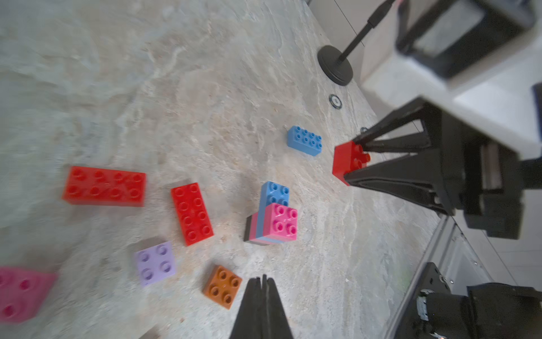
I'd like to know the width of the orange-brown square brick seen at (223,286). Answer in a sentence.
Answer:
The orange-brown square brick seen at (223,286) is roughly 1.3 inches across.
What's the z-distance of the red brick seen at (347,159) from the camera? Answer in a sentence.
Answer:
The distance between the lens and the red brick seen at (347,159) is 7.6 inches.
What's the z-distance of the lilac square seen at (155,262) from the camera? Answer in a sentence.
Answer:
The image puts the lilac square seen at (155,262) at a depth of 7.1 inches.
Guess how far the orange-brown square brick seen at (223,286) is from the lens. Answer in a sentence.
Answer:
The camera is separated from the orange-brown square brick seen at (223,286) by 7.9 inches.
